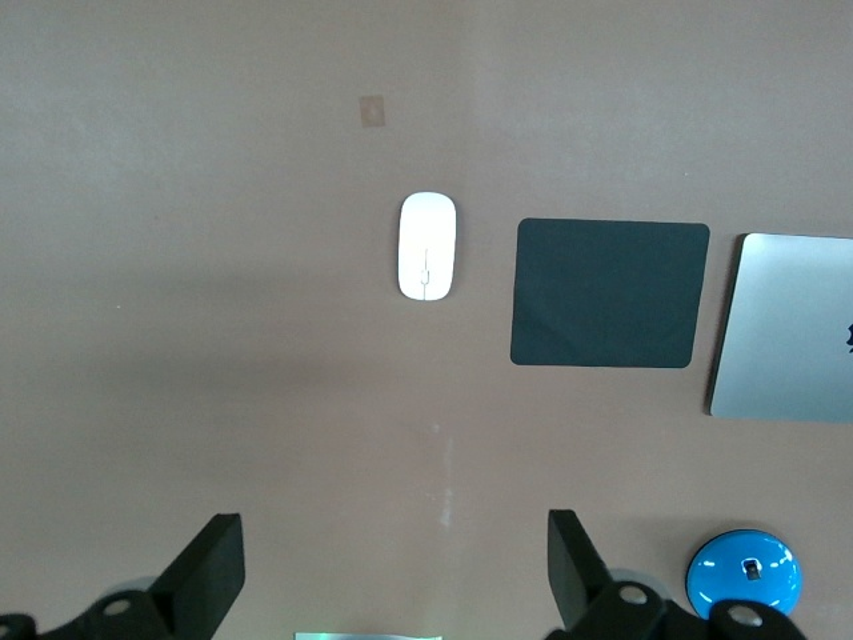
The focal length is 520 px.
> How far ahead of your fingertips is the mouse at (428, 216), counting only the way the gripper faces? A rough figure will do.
About 39 centimeters
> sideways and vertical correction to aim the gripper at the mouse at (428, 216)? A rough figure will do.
Right: 1 centimeter, up: 14 centimeters
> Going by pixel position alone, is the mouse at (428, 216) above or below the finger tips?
Above
